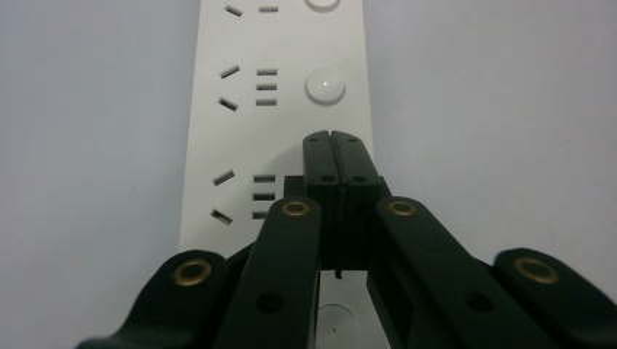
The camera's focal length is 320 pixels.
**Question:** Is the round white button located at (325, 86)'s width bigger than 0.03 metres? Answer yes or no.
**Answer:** no

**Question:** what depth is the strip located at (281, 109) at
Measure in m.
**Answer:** Estimated at 0.12 metres.

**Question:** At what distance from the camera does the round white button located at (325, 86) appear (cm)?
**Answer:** Roughly 12 centimetres from the viewpoint.

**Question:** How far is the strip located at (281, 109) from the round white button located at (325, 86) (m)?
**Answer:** ~0.02 metres

